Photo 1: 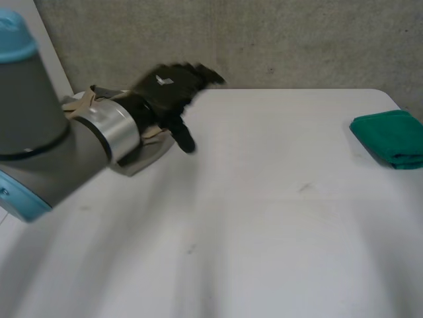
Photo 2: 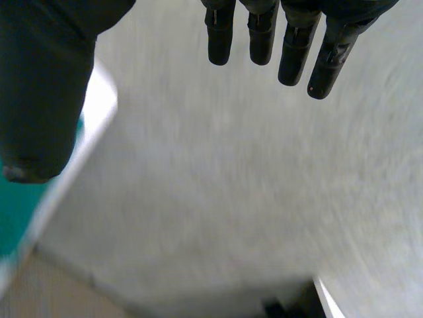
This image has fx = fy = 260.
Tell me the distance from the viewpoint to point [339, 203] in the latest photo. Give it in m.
Looks like 0.794m.

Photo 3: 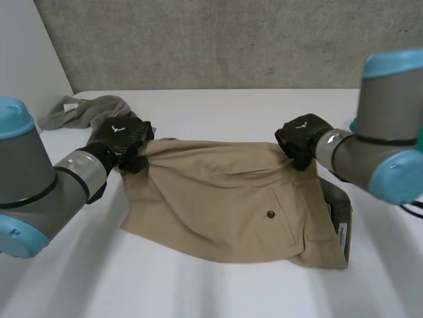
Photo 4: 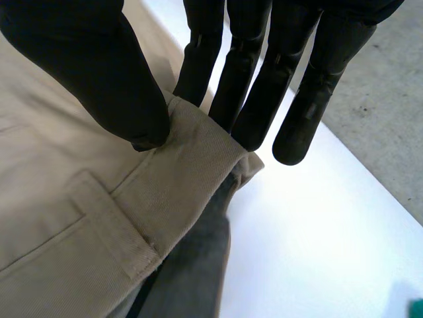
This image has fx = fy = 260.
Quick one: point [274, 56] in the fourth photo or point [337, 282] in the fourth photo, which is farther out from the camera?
That would be point [337, 282] in the fourth photo.

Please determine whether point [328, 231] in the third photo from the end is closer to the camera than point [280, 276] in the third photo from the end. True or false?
True

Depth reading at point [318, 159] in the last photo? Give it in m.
Close to 0.433m.

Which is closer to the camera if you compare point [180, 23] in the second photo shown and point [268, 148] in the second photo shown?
It looks like point [180, 23] in the second photo shown is nearer.

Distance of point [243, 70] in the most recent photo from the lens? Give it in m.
Roughly 0.136m from the viewpoint.

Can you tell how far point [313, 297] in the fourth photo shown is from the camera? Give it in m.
0.240m, roughly.

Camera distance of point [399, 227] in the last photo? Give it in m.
About 0.439m from the camera.

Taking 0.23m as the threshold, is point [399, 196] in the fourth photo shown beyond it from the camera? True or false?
True

